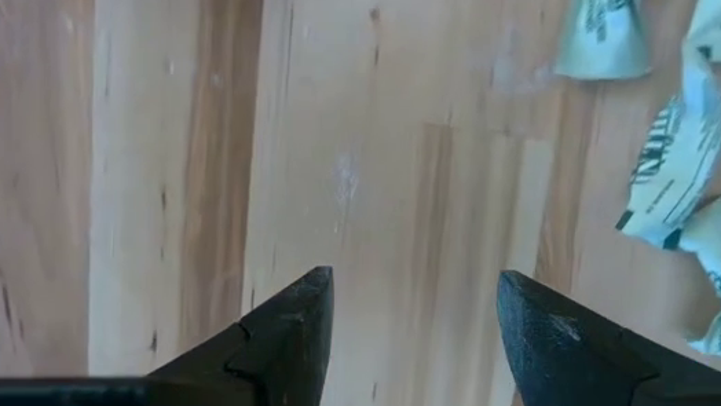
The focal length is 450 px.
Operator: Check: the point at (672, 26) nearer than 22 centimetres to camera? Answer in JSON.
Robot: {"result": true}
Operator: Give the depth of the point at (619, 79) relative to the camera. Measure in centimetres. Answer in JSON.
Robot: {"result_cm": 12.9}
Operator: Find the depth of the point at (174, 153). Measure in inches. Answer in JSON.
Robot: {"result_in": 5.1}
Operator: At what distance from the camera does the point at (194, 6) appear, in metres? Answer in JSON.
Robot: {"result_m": 0.125}
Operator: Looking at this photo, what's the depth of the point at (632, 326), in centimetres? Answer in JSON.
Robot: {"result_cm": 13.9}
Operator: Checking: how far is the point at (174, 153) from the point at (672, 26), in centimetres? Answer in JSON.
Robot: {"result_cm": 15.0}
